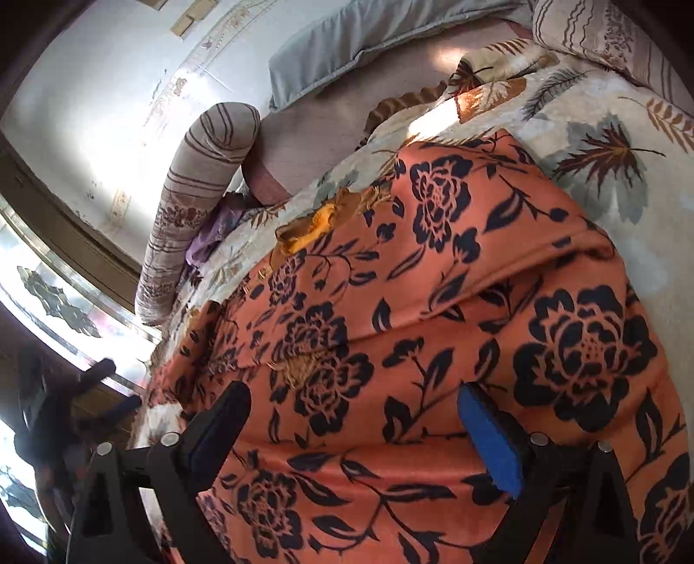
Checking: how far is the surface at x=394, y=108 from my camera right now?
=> Approximately 37.0 centimetres.
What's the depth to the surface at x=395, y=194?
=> Approximately 23.1 centimetres.
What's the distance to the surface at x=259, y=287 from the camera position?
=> Approximately 33.2 centimetres.
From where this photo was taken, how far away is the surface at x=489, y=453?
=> Approximately 7.2 centimetres.
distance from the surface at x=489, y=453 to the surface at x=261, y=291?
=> Approximately 30.8 centimetres.
